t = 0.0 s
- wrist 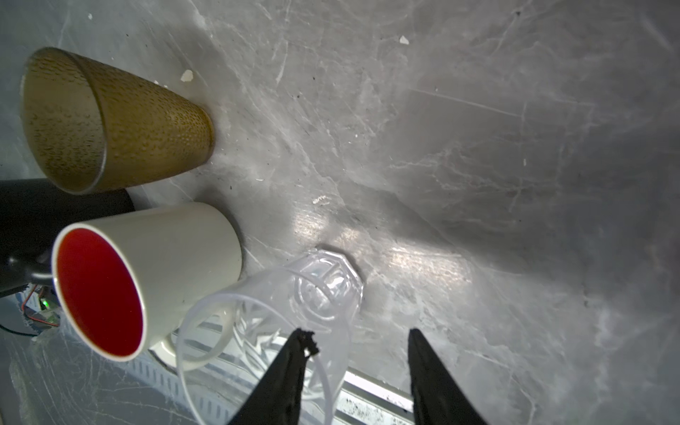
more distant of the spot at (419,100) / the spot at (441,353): spot at (441,353)
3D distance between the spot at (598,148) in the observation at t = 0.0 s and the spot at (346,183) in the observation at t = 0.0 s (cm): 14.5
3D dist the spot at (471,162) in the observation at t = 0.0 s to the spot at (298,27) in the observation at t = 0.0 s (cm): 14.4
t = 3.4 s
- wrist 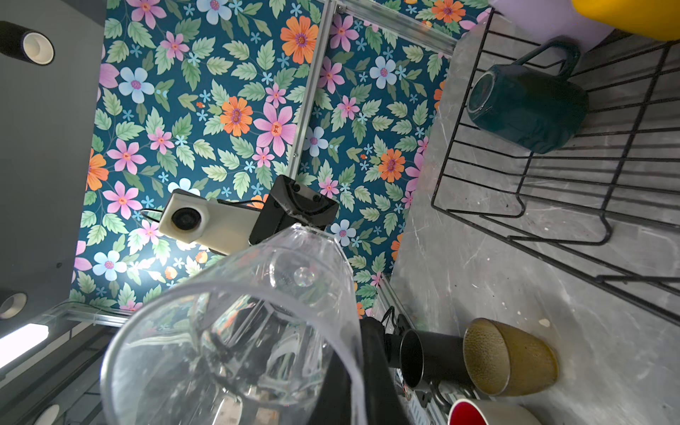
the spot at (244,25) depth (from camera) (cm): 67.4
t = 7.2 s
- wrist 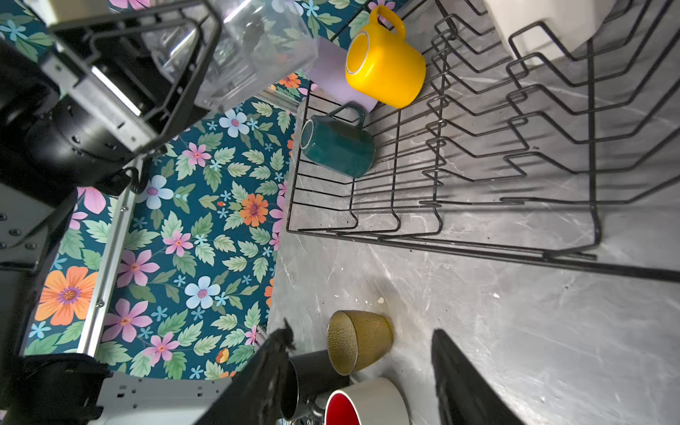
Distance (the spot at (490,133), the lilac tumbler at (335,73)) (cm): 25.2
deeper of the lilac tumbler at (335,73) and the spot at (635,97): lilac tumbler at (335,73)
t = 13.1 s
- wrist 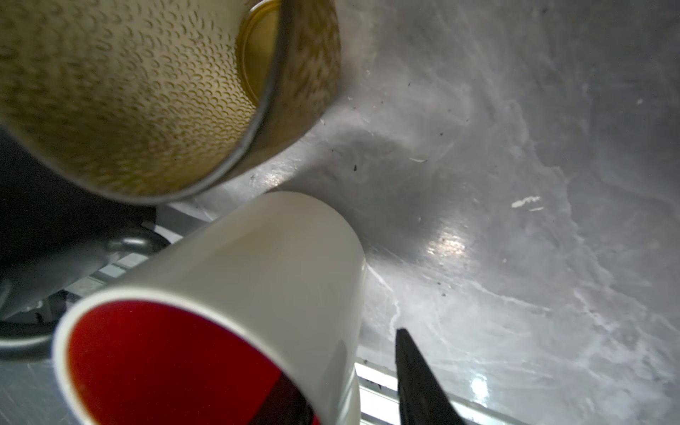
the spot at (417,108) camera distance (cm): 10.6
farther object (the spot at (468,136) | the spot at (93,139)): spot at (468,136)
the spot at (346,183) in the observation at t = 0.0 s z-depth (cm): 17.3
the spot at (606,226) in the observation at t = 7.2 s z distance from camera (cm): 19.9
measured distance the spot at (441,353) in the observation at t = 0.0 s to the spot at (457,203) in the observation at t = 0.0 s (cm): 10.5
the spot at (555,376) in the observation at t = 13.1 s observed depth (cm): 13.8
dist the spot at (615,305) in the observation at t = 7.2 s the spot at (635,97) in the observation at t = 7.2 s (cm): 16.1
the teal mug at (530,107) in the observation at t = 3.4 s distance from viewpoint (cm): 27.2
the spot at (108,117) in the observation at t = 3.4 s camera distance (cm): 66.4
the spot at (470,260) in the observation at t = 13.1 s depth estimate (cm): 12.4
